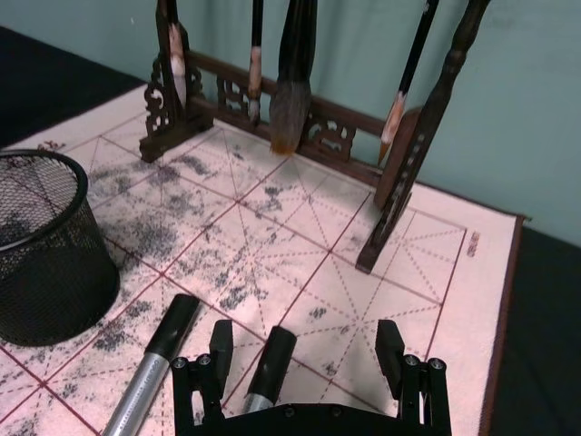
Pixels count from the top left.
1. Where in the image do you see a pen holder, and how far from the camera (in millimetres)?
(46, 243), 188 millimetres
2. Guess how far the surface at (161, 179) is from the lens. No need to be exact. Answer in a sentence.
From the viewpoint of this photo, the surface at (161, 179) is 357 millimetres away.
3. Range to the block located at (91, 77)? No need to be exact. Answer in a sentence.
This photo doesn't show any block.
